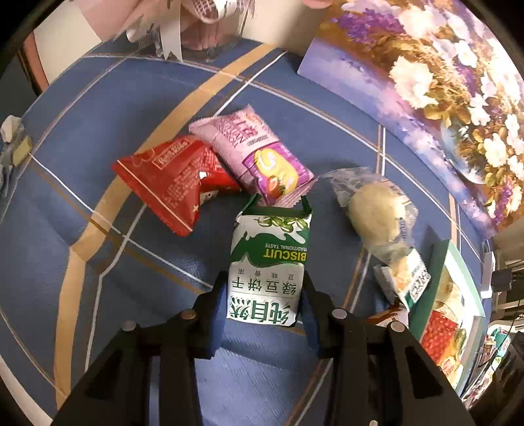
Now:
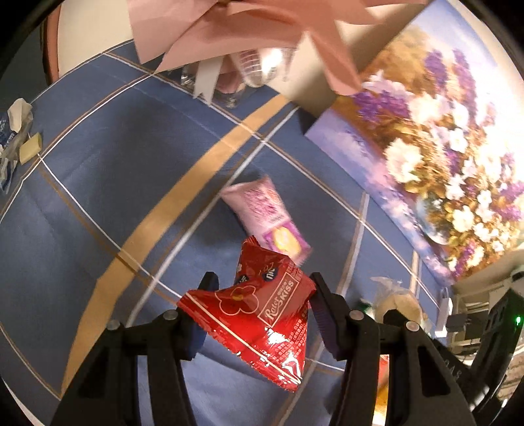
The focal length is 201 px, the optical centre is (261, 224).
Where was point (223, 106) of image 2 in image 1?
[199, 61]
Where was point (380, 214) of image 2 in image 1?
[404, 150]
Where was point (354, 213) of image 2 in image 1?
[372, 146]
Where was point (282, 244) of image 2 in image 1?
[267, 168]
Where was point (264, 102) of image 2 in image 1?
[245, 52]
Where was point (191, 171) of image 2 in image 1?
[166, 120]
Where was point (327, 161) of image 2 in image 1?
[328, 95]
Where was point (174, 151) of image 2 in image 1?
[148, 108]
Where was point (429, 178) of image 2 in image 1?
[448, 99]
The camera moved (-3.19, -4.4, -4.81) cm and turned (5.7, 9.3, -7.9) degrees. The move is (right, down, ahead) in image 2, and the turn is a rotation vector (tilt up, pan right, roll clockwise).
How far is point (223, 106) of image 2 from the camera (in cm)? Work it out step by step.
Same point in image 1: (199, 61)
Lens distortion: too large to triangulate
Estimated depth ≈ 26.4 cm
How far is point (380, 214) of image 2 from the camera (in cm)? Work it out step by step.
Same point in image 1: (404, 150)
Lens distortion: too large to triangulate
Estimated depth ≈ 33.5 cm
